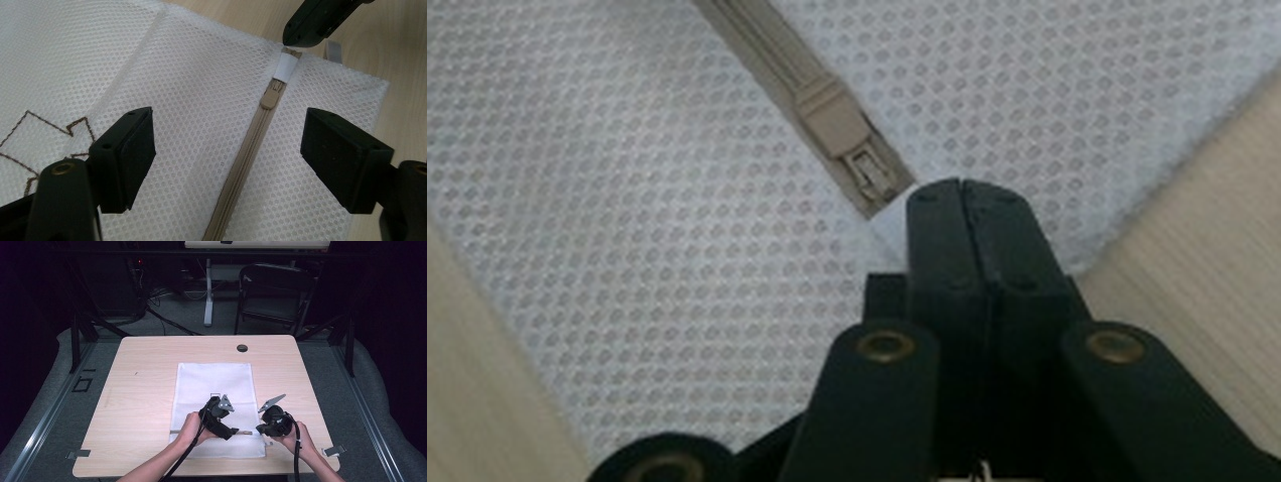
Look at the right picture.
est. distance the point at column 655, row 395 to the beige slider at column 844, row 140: 6.5cm
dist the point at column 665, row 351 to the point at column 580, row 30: 7.4cm
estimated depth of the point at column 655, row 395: 14.5cm
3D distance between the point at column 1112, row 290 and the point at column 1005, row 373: 7.1cm
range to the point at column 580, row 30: 15.5cm
